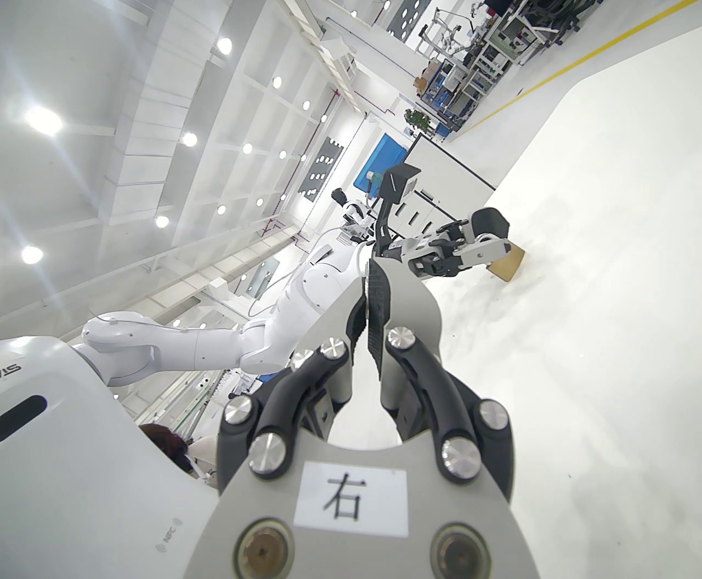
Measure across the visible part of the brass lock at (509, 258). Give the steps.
Real span ≈ 4.4 cm
Endpoints: (496, 276), (518, 246)
Span in pixels = √((518 - 496)² + (276 - 246)²) = 37 px
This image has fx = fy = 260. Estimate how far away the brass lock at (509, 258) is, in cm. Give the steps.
Depth = focal length · real span / span in pixels = 260 · 4.4 / 37 = 30.9 cm
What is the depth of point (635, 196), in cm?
22.0
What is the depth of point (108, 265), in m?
4.17
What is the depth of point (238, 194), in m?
5.72
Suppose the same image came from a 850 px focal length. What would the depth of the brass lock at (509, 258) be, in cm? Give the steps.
Depth = focal length · real span / span in pixels = 850 · 4.4 / 37 = 101.1 cm
